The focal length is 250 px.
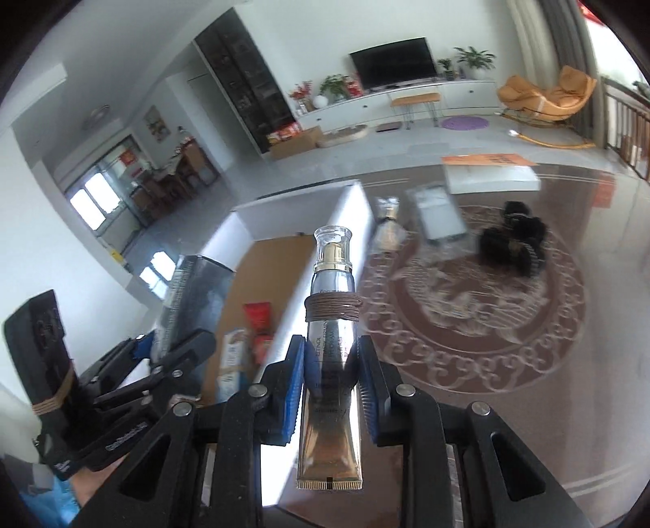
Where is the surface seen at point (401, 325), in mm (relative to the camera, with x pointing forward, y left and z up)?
(310, -93, -60)

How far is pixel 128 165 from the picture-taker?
3.57 metres

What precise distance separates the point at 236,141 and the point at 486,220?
469.4 cm

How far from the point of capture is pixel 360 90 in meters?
2.21

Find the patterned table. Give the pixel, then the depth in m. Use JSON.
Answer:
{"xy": [488, 325], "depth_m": 0.258}

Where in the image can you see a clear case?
(441,219)

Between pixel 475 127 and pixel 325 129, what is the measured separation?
68.74 inches

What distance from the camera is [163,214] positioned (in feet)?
13.09

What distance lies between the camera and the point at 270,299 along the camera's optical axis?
44.0 centimetres

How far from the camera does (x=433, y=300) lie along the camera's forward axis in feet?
1.03

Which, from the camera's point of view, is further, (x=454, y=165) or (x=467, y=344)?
(x=454, y=165)

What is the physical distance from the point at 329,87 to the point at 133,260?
3.80 m

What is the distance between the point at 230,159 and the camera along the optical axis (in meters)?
4.00

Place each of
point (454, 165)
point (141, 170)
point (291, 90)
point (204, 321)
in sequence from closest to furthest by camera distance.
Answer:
point (204, 321) → point (454, 165) → point (291, 90) → point (141, 170)

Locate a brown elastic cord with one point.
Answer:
(333, 307)

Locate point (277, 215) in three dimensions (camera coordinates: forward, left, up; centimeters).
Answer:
(51.2, 11.0, 13.4)

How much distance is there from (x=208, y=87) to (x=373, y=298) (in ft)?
15.78

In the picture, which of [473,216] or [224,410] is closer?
[224,410]

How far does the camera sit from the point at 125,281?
2470 millimetres

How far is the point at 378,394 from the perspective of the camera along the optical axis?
7.9cm

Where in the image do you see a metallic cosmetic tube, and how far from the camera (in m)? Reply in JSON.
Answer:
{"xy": [331, 366], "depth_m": 0.108}

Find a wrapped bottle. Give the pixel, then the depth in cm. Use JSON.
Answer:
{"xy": [388, 230], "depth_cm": 40.4}
